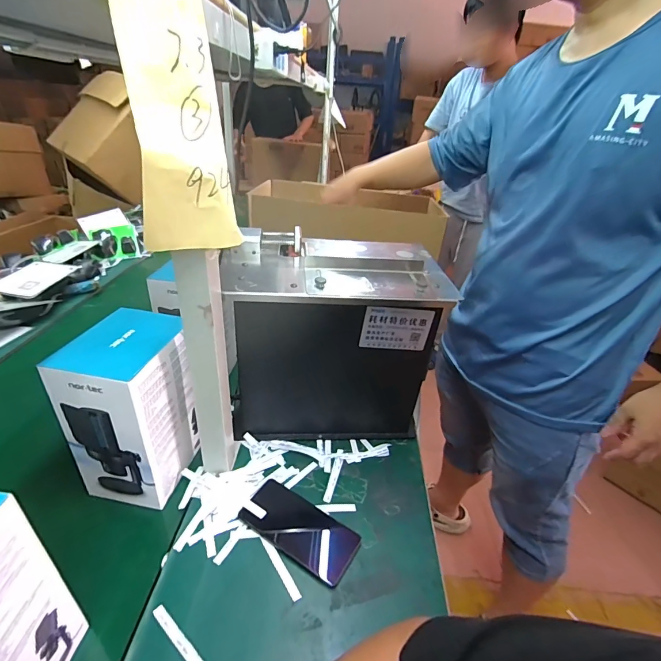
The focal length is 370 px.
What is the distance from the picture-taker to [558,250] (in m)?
0.623

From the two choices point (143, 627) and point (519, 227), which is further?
point (519, 227)

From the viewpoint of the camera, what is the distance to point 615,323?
62.3 centimetres

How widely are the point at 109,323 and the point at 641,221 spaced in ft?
2.573

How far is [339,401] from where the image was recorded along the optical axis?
2.304 ft

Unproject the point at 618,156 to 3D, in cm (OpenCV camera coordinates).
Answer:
(39.7, -24.0, 51.8)

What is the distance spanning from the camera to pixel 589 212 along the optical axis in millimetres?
572

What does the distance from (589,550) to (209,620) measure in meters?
1.623

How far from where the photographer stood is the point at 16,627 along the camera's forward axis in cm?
31.2

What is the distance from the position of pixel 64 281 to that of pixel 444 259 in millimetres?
1662

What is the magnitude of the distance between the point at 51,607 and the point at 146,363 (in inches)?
9.57

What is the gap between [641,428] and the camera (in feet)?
1.987

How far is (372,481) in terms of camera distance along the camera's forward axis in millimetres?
592

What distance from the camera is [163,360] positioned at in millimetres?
475

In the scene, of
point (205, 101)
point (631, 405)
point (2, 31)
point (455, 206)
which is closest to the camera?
point (205, 101)

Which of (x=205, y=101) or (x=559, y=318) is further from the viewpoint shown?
(x=559, y=318)

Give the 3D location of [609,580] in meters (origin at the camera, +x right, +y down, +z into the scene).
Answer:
(1.053, 0.942, 1.415)

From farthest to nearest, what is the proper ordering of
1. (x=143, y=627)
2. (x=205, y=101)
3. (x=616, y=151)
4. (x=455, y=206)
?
1. (x=455, y=206)
2. (x=616, y=151)
3. (x=143, y=627)
4. (x=205, y=101)

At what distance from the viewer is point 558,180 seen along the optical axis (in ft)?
1.953

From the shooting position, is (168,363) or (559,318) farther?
(559,318)

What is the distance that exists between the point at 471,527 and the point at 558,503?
2.085 feet

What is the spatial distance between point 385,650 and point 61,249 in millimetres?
1439

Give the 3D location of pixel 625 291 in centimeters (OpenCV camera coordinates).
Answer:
(47.2, -6.2, 59.9)
